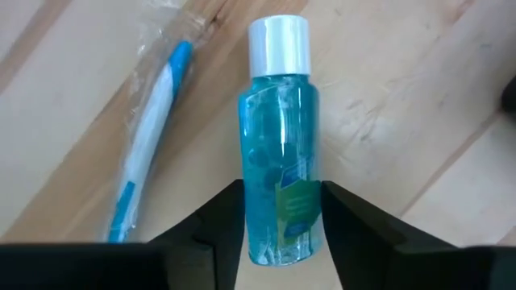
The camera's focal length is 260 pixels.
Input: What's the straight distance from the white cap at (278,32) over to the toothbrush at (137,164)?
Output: 2.9 inches
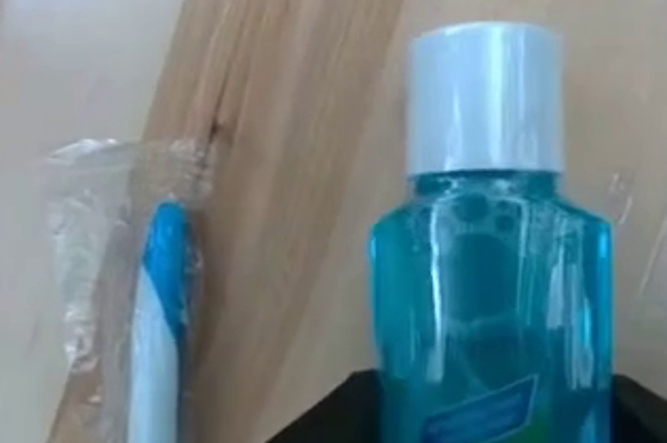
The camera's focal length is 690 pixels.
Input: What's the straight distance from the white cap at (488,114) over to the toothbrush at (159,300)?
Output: 2.3 inches
